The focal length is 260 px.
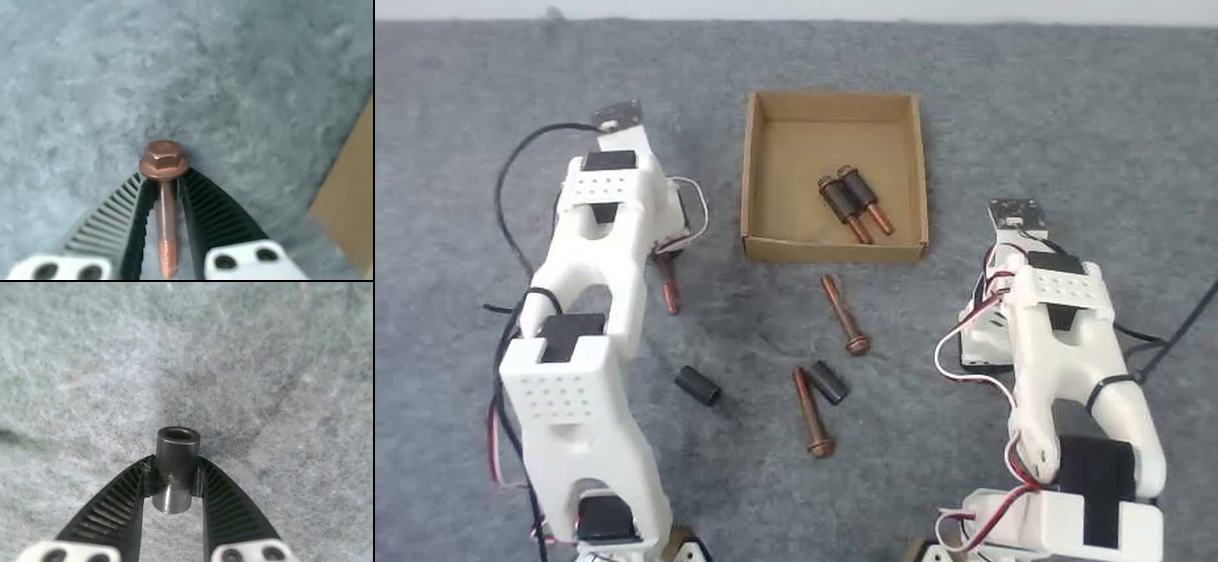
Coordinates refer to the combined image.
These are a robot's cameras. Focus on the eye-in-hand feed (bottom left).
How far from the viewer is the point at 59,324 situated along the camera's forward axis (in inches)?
4.21

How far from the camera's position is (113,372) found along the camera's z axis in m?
0.115

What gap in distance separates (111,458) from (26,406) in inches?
1.81

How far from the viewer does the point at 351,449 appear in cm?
12.8

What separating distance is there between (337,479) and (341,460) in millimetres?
11

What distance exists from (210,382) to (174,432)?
2.8cm

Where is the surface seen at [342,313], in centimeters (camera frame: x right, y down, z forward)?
(5.9, -4.2, 10.2)

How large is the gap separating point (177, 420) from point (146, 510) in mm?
58

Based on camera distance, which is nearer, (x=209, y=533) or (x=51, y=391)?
(x=209, y=533)

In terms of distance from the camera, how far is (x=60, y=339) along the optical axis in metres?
0.109

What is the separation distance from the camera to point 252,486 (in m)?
0.139

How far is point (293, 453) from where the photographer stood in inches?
5.09

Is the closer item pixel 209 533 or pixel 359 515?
pixel 209 533

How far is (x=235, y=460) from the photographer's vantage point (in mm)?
132

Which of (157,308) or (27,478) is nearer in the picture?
(157,308)

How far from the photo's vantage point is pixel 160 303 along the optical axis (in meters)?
0.103

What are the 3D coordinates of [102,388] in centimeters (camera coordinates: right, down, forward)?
(-4.0, -1.5, 11.8)

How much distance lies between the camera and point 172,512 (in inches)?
4.64

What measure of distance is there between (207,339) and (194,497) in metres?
0.083

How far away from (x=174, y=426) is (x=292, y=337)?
0.209 feet

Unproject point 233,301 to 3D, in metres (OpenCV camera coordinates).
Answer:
(0.016, -0.047, 0.102)
